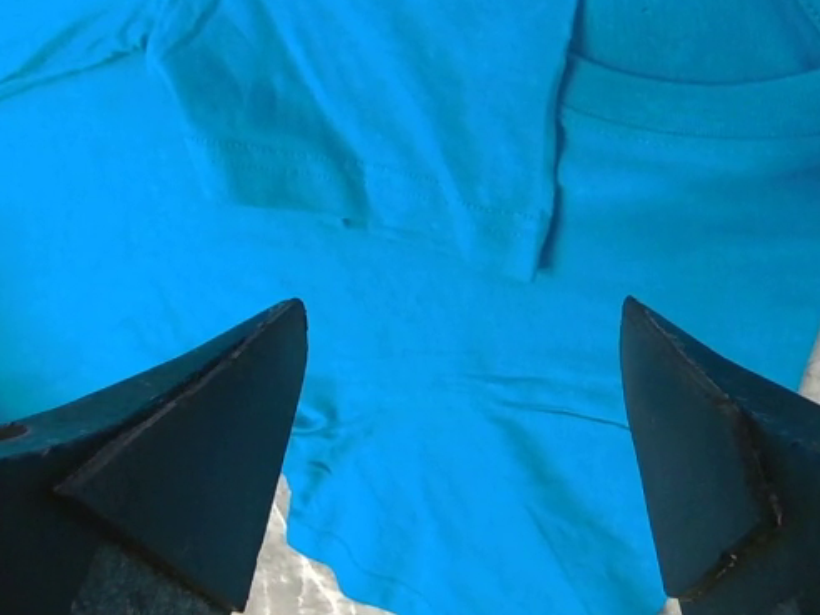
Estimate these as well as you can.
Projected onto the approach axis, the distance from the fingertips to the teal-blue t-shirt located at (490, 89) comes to 3.5 in.
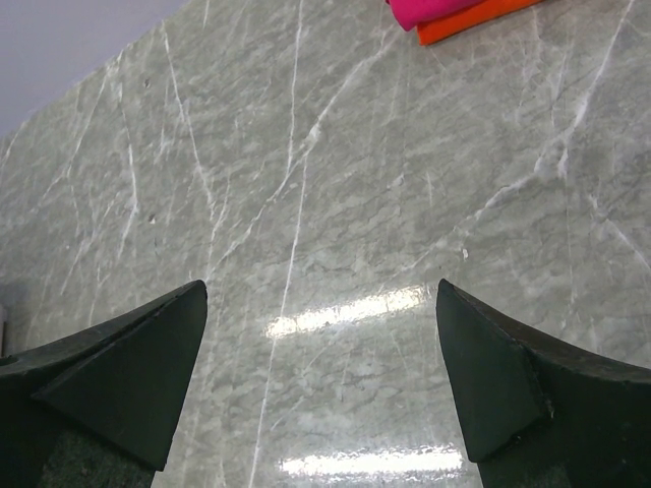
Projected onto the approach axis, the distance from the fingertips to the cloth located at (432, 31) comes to 10.5 in.
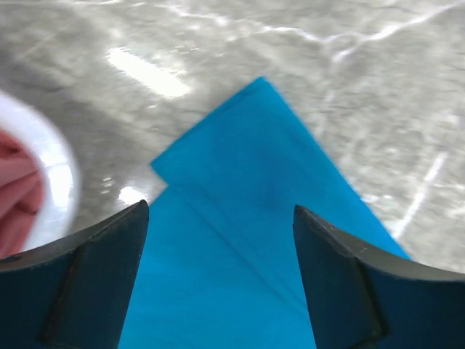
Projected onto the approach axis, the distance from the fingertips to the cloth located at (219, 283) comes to 0.4 in.
